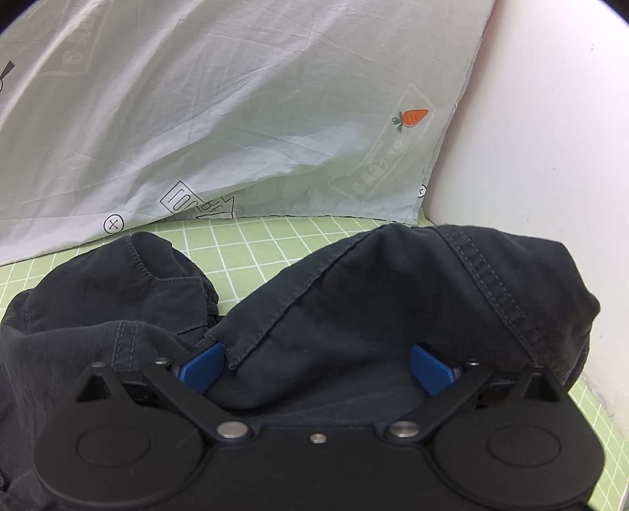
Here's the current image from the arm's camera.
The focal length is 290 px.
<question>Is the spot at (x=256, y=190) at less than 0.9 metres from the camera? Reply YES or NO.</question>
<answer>YES.</answer>
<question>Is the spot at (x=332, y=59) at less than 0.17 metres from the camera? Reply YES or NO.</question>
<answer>NO.</answer>
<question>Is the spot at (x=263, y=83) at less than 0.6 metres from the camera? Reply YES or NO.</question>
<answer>YES.</answer>
